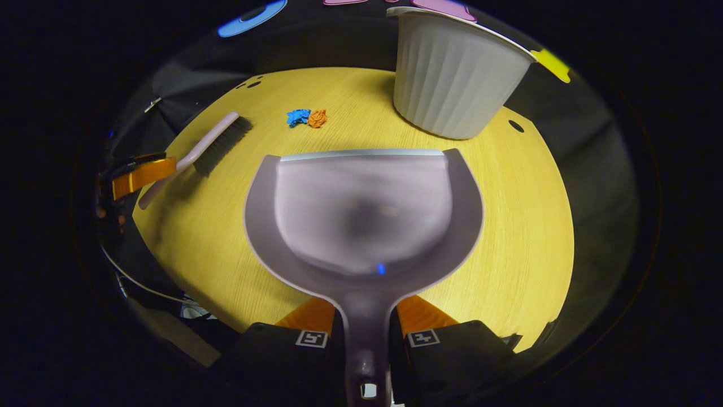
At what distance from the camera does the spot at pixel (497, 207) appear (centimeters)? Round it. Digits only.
22
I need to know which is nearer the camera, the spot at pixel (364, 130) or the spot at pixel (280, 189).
spot at pixel (280, 189)
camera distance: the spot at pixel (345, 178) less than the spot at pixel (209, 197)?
Yes
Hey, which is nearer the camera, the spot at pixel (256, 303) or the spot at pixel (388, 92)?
spot at pixel (256, 303)
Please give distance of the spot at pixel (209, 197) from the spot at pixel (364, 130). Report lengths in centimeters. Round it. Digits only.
30
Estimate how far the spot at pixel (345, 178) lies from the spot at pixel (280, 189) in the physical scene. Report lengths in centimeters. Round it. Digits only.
7
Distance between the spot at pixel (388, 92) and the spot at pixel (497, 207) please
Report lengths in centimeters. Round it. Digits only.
36
